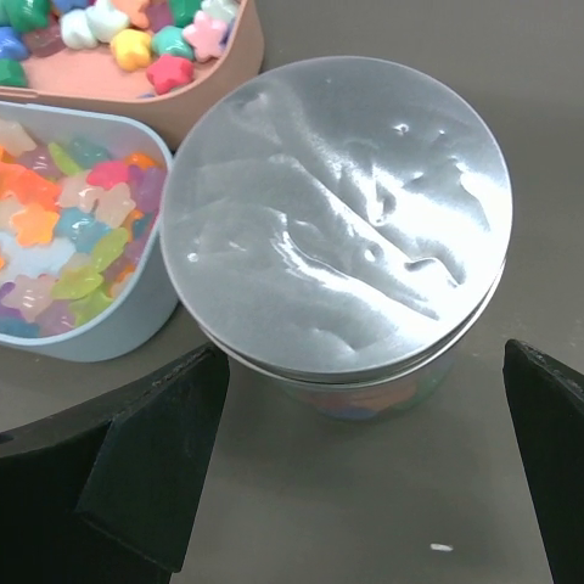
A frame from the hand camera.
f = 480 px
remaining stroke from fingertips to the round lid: 0.6 cm.
